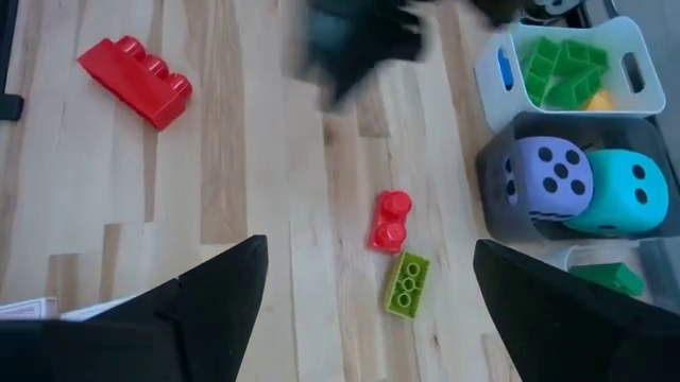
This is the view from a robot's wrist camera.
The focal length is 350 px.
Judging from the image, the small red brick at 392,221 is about 7 centimetres long.
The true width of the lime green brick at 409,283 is 4 centimetres.
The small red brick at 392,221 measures 4 centimetres across.
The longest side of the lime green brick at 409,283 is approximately 7 centimetres.
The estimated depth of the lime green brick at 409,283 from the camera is 36 centimetres.
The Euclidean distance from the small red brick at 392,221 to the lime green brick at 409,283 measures 7 centimetres.
